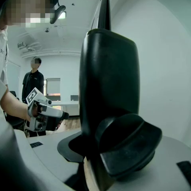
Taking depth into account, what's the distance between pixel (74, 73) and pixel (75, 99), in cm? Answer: roughly 122.0cm
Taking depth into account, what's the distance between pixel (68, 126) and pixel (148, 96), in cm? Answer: roughly 242.3cm
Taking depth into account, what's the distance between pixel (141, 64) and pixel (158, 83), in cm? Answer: roughly 24.6cm
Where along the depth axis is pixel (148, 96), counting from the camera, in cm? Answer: roughly 39.7cm
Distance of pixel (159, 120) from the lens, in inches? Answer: roughly 11.4in
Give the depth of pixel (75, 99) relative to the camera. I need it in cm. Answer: roughly 275.0cm
